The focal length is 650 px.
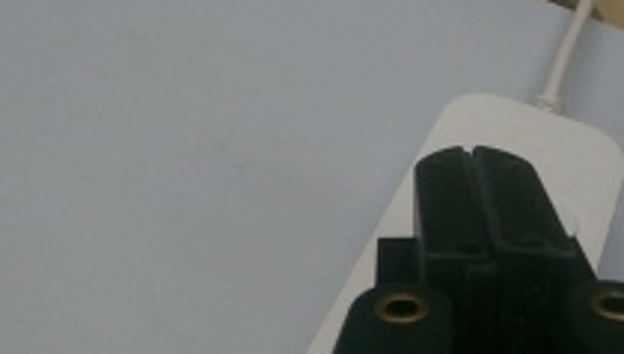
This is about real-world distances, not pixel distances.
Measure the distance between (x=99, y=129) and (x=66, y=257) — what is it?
59 mm

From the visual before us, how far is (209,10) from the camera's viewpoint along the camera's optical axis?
0.32 meters

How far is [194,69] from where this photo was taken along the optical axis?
0.29m

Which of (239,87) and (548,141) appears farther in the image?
(239,87)

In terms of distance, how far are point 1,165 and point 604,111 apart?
0.24 metres

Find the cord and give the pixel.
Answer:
(572,40)

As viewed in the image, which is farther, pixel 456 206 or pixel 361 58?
pixel 361 58

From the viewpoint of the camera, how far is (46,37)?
31.3cm

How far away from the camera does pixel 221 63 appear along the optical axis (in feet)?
0.96

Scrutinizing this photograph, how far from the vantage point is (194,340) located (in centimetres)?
21.7

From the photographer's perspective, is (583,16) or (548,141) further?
(583,16)

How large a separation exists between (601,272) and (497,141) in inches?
2.34

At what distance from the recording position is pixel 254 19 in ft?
1.02

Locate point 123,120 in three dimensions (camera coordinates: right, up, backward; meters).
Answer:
(-0.076, 0.024, -0.278)

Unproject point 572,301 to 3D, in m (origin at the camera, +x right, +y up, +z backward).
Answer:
(0.029, -0.014, -0.068)

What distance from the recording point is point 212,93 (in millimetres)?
283

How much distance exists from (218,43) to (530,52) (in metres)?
0.14

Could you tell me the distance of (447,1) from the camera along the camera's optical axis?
1.004 ft
